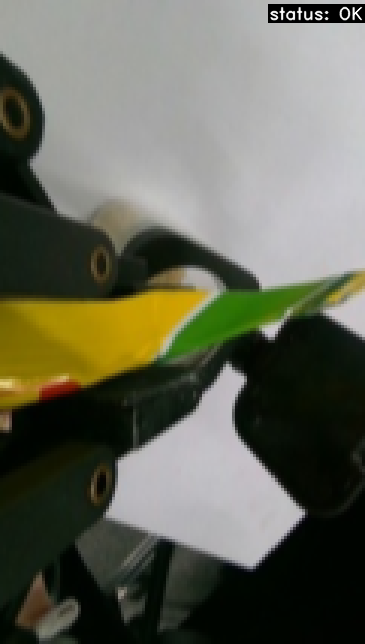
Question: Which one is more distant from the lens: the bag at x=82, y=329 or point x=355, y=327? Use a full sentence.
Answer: In terms of distance to the camera, between the bag at x=82, y=329 and point x=355, y=327 the larger belongs to point x=355, y=327.

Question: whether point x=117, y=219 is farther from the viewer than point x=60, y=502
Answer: yes

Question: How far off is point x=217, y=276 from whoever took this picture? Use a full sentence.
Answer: Along the camera's viewing axis, point x=217, y=276 is 20.7 cm out.

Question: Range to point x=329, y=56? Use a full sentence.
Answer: In this image, the depth of point x=329, y=56 is roughly 26.5 cm.

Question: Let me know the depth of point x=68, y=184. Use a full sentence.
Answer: From the viewpoint of this photo, point x=68, y=184 is 24.0 cm away.

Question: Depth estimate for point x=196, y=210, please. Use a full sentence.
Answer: The distance from the camera to point x=196, y=210 is 27.6 cm.

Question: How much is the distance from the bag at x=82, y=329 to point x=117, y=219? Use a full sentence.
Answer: Point x=117, y=219 lies at a distance from the bag at x=82, y=329 of about 16.5 cm.

